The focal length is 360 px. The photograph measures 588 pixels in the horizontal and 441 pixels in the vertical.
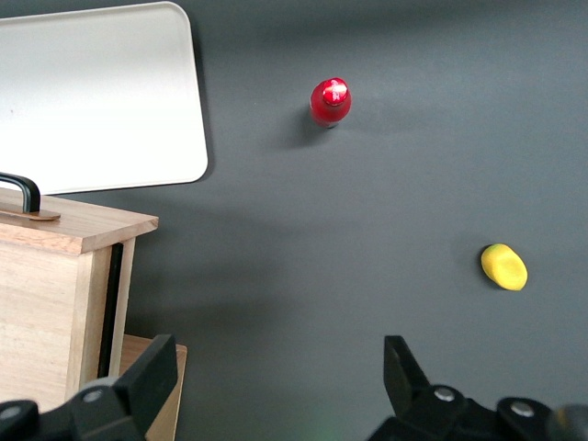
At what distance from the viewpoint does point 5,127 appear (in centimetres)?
57.5

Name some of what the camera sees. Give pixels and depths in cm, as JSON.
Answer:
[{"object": "handle", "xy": [23, 186], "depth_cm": 32.4}]

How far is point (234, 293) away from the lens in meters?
0.616

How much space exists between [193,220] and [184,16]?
1.049 feet

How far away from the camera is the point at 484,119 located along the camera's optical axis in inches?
22.06

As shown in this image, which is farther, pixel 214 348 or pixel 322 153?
pixel 214 348

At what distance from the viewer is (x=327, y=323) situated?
623 millimetres

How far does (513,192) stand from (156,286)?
624 mm

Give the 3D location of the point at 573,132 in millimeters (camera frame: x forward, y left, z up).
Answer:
(561, -441, 142)

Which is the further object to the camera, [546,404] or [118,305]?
[546,404]

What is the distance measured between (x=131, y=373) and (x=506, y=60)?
64.8 cm

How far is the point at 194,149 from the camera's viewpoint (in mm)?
575

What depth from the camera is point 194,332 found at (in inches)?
24.79

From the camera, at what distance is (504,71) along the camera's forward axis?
548 millimetres

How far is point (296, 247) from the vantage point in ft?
1.971

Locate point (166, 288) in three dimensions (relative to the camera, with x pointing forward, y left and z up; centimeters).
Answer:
(61.7, 23.0, -11.9)

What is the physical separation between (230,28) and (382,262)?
0.449 m

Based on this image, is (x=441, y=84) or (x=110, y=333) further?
(x=441, y=84)
